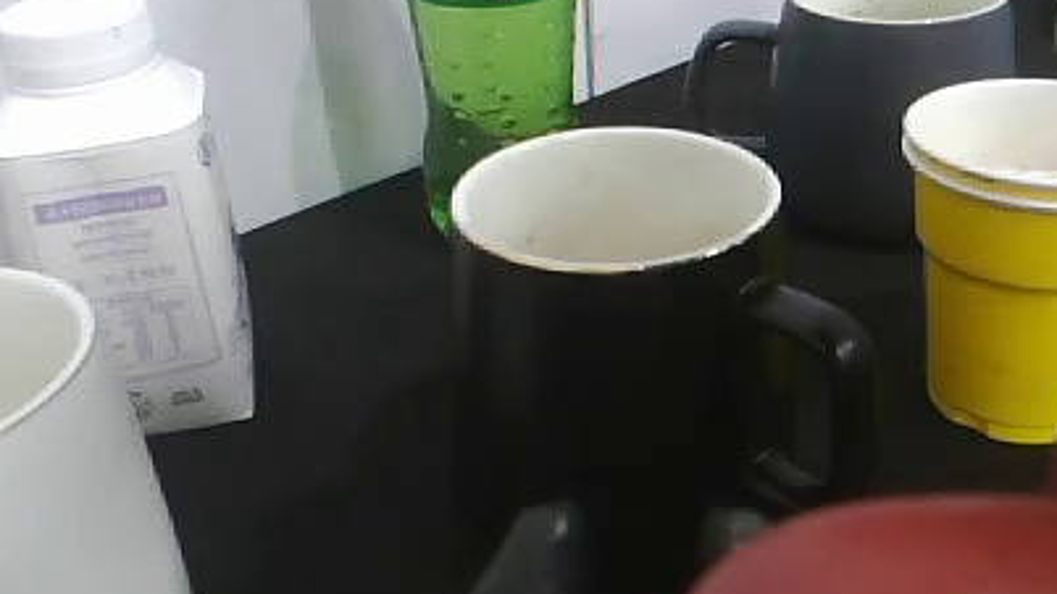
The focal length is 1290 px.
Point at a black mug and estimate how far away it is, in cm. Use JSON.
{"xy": [629, 390], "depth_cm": 29.1}
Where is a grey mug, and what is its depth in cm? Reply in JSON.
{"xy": [869, 35], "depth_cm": 44.0}
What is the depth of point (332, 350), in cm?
41.2
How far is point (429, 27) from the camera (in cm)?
44.6
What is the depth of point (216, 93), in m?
0.475
